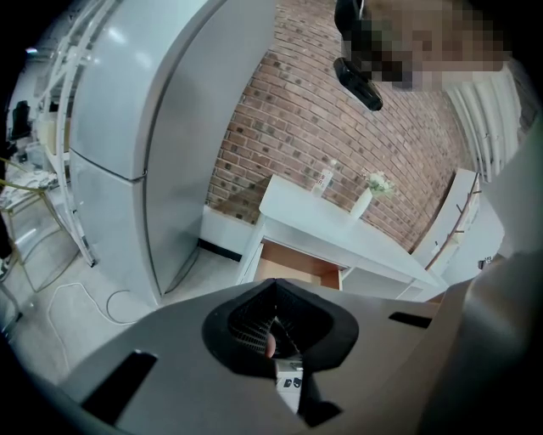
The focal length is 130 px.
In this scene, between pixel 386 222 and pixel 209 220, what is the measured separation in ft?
4.695

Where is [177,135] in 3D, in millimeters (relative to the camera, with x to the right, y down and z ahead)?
(-275, -232, 281)

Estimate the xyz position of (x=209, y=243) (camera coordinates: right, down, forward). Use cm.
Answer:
(-49.0, 20.8, 91.7)

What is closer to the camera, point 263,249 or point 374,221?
point 263,249

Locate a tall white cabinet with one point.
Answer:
(127, 127)

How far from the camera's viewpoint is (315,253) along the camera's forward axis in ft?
1.088

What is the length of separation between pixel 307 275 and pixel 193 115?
666 millimetres

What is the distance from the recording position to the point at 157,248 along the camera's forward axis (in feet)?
1.236

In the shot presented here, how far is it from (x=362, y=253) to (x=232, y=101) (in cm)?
79.1

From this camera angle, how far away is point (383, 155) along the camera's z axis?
68.5 centimetres

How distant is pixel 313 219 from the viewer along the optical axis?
0.317 meters

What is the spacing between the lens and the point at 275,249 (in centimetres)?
35.4

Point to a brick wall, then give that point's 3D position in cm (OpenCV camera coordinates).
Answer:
[297, 119], at (13.6, -55.6, 62.5)

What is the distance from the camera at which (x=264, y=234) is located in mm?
311

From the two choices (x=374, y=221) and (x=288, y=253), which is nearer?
(x=288, y=253)

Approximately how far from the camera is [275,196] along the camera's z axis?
32.3cm

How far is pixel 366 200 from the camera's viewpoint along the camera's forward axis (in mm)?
667

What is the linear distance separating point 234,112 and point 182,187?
52.6 centimetres

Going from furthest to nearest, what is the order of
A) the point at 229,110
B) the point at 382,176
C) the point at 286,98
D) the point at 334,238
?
the point at 382,176 > the point at 286,98 > the point at 229,110 > the point at 334,238
